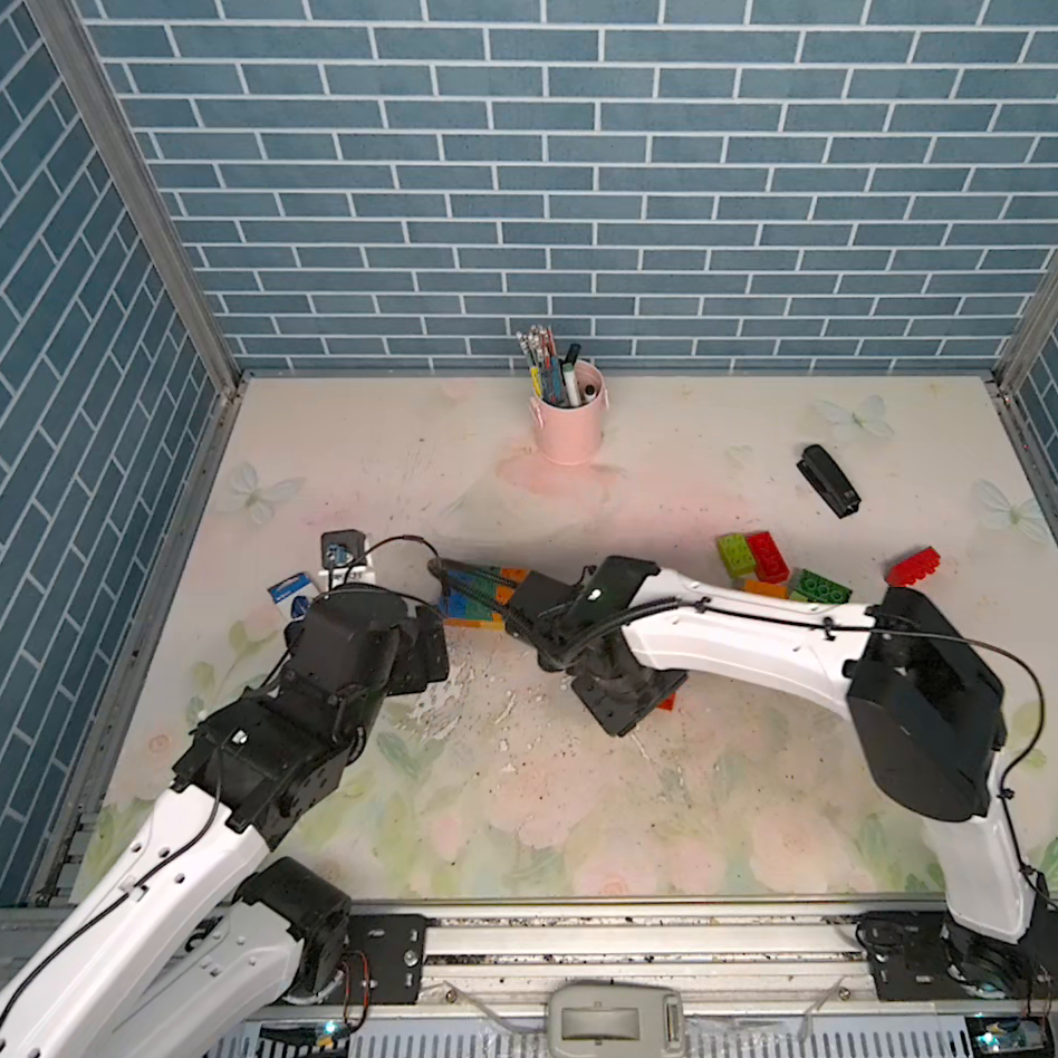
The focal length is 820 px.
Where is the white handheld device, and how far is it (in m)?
(589, 1023), 0.700 m
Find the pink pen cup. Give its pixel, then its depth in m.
(569, 434), 1.089 m
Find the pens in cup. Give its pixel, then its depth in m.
(563, 390), 1.069 m
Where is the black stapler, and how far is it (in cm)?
(842, 499), 106.7 cm
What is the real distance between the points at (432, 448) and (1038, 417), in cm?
88.9
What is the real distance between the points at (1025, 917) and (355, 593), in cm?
56.2
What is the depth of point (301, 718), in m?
0.56
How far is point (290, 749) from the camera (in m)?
0.52
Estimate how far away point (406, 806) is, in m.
0.84
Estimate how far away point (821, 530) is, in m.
1.08
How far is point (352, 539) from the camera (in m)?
0.67
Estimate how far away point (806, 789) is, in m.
0.86
